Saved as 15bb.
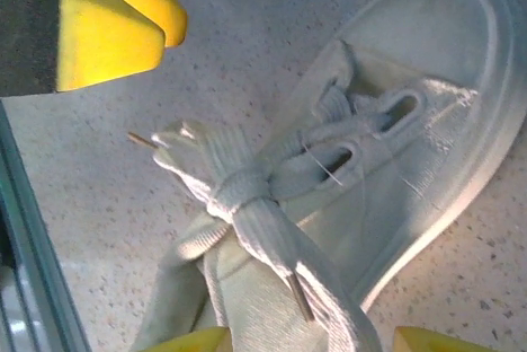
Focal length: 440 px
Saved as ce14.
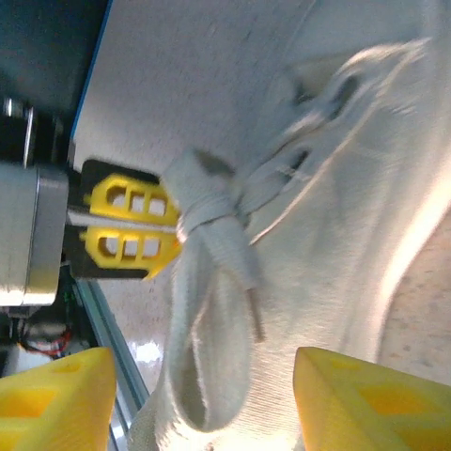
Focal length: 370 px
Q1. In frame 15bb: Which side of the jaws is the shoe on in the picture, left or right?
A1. right

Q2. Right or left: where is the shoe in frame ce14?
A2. right

